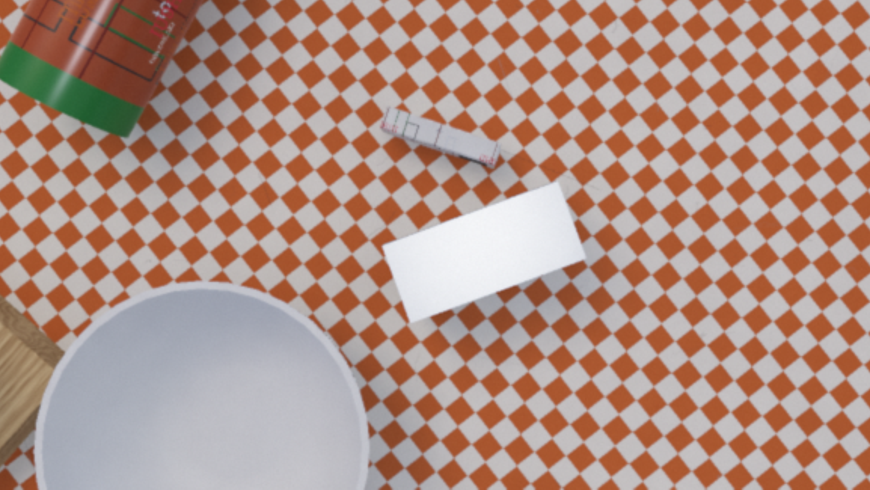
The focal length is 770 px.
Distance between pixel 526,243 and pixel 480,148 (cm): 5
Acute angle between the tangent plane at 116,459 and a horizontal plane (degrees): 47
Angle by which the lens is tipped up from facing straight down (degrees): 3
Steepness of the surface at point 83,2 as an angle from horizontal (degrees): 6
